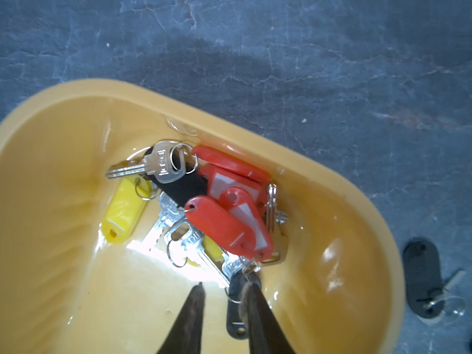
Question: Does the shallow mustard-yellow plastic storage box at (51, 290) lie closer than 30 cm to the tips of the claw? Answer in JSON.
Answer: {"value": true}

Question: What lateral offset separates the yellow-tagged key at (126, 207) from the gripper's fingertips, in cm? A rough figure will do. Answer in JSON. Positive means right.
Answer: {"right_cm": -7}

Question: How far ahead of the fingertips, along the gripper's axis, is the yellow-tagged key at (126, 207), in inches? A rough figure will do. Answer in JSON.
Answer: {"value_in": 2}

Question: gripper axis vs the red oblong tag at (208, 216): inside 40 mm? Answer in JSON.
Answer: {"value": true}

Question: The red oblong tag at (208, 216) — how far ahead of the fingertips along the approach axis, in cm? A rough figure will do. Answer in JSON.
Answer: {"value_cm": 3}

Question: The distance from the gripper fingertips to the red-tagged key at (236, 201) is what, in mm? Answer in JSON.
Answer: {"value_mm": 45}

